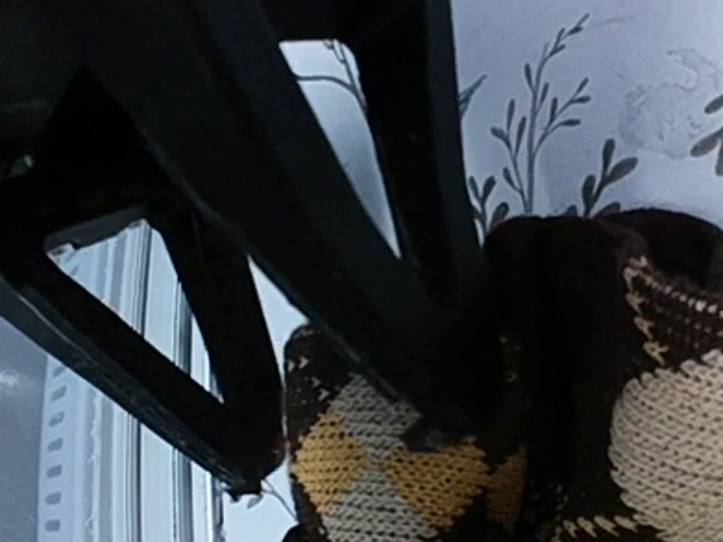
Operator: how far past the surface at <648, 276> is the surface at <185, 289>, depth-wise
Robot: 57 mm.
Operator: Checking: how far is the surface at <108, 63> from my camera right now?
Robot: 61 mm.
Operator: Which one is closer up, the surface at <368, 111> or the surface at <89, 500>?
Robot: The surface at <368, 111>.
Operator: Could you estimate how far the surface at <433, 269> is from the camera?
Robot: 88 mm.
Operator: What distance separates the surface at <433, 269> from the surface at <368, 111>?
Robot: 27 mm.
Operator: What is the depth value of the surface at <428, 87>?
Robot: 89 mm.
